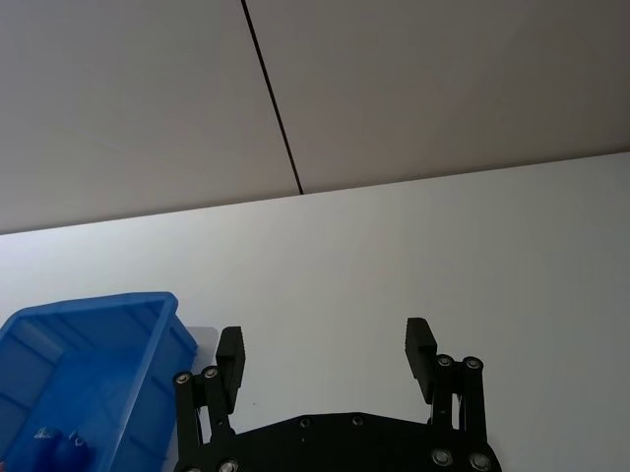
Which sits closer to the camera, point x=195, y=249 or point x=92, y=310, in this frame? -> Point x=92, y=310.
Which sits closer to the camera, point x=611, y=94 or the box located at x=92, y=304, in this frame? -> The box located at x=92, y=304.
Which sits closer to the camera, point x=249, y=374 or point x=617, y=134, in this frame? -> Point x=249, y=374.
Length of the straight line joining the box located at x=92, y=304 and point x=369, y=244? -> About 29.3 centimetres.
